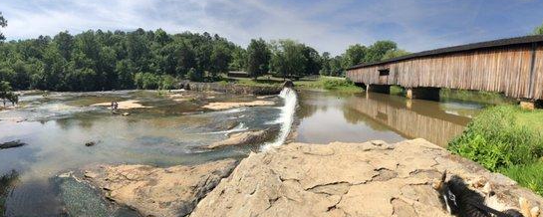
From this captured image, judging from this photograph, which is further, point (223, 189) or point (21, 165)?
point (21, 165)

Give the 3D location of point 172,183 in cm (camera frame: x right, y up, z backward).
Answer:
(-363, -276, -1269)

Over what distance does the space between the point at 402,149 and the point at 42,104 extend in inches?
2089

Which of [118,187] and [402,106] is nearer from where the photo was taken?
[118,187]

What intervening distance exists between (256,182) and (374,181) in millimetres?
2334

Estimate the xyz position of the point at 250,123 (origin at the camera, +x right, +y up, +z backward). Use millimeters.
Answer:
(-1529, -1119, -25117)

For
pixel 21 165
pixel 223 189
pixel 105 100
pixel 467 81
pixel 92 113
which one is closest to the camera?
pixel 223 189

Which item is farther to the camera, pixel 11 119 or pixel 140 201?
pixel 11 119

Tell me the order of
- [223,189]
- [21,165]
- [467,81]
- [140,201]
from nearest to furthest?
[223,189] < [140,201] < [21,165] < [467,81]

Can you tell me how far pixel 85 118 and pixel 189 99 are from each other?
64.4 feet

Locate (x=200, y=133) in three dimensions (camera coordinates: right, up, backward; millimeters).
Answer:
(-4677, -1675, -22799)

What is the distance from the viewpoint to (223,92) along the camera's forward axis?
6492cm

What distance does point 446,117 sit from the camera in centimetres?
2238

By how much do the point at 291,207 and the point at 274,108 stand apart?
30.0 meters

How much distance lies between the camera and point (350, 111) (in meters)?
28.4

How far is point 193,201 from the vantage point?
1129cm

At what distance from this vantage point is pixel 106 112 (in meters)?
36.4

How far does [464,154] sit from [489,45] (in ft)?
52.5

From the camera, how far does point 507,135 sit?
37.1ft

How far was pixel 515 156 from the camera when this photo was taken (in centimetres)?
1012

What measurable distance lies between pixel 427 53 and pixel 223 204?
1147 inches

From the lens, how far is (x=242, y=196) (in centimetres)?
686

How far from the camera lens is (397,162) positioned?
812 cm
